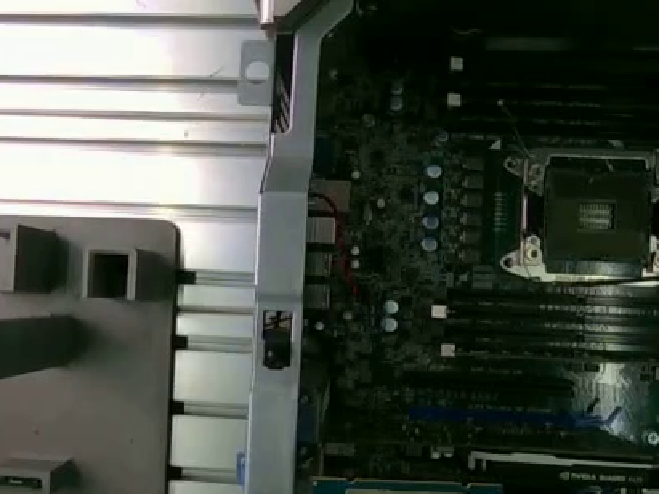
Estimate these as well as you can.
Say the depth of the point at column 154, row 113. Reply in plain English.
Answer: Judging by eye, the point at column 154, row 113 is 0.393 m from the camera.
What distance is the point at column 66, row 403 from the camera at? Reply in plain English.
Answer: The camera is separated from the point at column 66, row 403 by 0.375 m.
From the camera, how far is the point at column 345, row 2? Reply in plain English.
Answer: Measured from the camera, the point at column 345, row 2 is 0.234 m away.
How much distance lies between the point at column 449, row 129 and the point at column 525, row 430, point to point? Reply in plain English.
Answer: The point at column 449, row 129 and the point at column 525, row 430 are 0.168 m apart.
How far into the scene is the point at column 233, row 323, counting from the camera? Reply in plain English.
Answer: The point at column 233, row 323 is at a depth of 0.380 m.
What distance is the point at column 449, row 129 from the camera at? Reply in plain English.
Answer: In this image, the depth of the point at column 449, row 129 is roughly 0.359 m.
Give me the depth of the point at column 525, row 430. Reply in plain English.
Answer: From the lens, the point at column 525, row 430 is about 0.328 m away.
